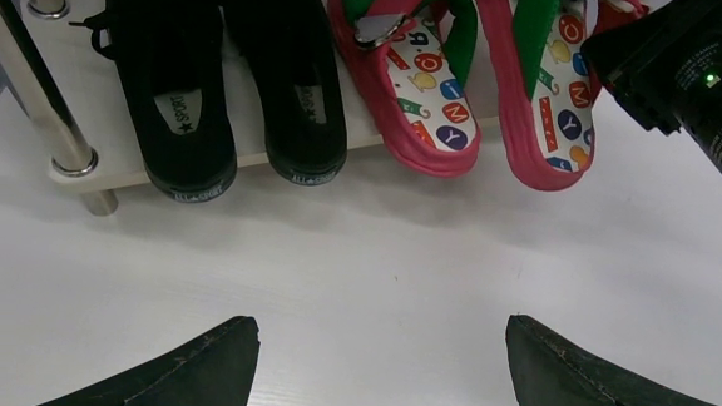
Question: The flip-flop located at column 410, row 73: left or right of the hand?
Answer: right

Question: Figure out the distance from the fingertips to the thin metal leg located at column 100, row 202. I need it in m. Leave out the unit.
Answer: 0.358

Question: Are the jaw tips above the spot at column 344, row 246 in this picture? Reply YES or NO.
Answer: NO

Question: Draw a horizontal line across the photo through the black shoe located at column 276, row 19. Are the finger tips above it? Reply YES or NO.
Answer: NO

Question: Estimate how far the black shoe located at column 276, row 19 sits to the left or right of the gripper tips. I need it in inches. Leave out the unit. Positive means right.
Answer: -3.8

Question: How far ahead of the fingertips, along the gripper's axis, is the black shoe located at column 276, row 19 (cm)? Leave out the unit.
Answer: 33.7

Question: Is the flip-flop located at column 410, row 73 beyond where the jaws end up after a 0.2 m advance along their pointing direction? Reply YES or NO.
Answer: YES

